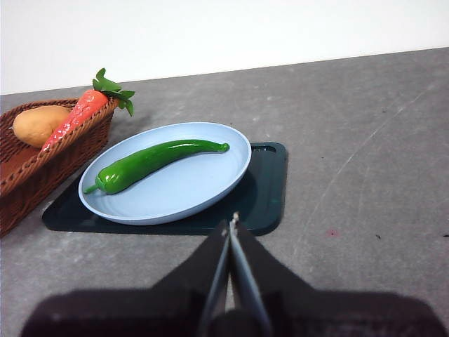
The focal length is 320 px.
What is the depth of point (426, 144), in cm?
36.3
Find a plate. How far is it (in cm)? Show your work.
Location: (192, 182)
Edges: (80, 198), (250, 150)
Apparent size = sqrt((250 - 80)**2 + (198 - 150)**2) = 177 px
Physical size ~ 18.9 cm
Depth = focal length * physical size / apparent size = 320 * 18.9 / 177 = 34.2 cm
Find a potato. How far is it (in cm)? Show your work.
Location: (35, 124)
Edges: (21, 140), (51, 105)
Apparent size = sqrt((51 - 21)**2 + (140 - 105)**2) = 46 px
Physical size ~ 6.5 cm
Depth = focal length * physical size / apparent size = 320 * 6.5 / 46 = 45.2 cm
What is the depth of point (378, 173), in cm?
33.4
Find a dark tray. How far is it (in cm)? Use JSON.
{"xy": [256, 198], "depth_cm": 32.9}
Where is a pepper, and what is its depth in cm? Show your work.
Location: (133, 168)
Edges: (93, 184), (208, 141)
Apparent size = sqrt((208 - 93)**2 + (184 - 141)**2) = 123 px
Physical size ~ 14.5 cm
Depth = focal length * physical size / apparent size = 320 * 14.5 / 123 = 37.7 cm
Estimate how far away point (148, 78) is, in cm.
75.3
